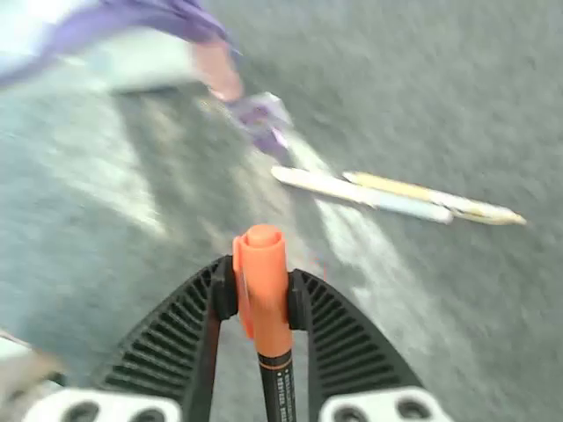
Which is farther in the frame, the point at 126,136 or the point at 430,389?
the point at 126,136

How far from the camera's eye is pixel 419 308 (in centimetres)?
31.0

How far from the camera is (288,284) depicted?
0.131 metres

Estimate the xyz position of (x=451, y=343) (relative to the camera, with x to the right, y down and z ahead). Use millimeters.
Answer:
(124, 101, 305)

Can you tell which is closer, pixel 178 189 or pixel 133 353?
pixel 133 353

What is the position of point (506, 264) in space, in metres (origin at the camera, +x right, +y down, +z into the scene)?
(0.172, 0.042, 0.317)

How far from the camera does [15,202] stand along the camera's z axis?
1.058 feet

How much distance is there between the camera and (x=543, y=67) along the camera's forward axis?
348 millimetres

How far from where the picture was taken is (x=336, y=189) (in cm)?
32.6

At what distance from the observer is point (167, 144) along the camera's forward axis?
332mm

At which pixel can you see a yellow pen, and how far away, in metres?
(430, 197), 0.322 metres

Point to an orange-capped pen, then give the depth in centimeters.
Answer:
[263, 291], 12.6 centimeters

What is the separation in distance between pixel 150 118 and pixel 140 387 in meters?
0.292

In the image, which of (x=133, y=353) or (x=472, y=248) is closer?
(x=133, y=353)

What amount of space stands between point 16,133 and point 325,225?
0.269 m

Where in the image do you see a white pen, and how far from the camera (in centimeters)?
(361, 195), 32.5 centimeters

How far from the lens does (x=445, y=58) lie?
1.143ft

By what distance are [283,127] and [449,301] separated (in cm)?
19.4

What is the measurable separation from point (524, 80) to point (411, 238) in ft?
0.572

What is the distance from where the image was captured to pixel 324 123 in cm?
33.7
